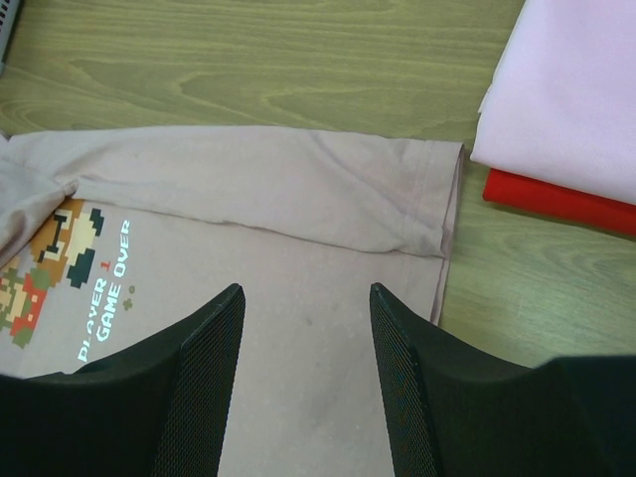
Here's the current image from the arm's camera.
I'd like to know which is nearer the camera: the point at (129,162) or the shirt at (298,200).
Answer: The shirt at (298,200) is nearer.
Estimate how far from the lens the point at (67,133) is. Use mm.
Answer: Estimated at 433 mm.
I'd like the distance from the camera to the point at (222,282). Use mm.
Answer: Depth: 323 mm.
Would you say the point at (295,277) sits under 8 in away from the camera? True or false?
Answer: False
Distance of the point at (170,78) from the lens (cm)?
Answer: The point at (170,78) sits about 39.4 cm away.
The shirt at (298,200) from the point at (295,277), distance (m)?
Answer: Around 0.060 m, point to point.
